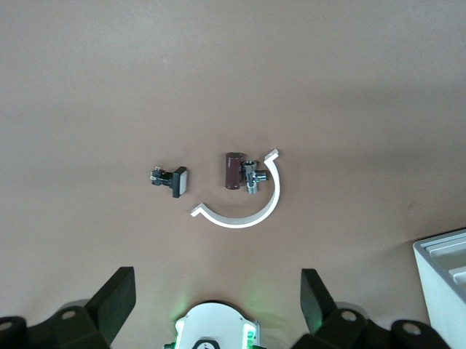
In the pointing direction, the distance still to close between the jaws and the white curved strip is 36.8 centimeters.
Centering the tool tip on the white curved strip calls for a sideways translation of 1.0 centimeters to the right.
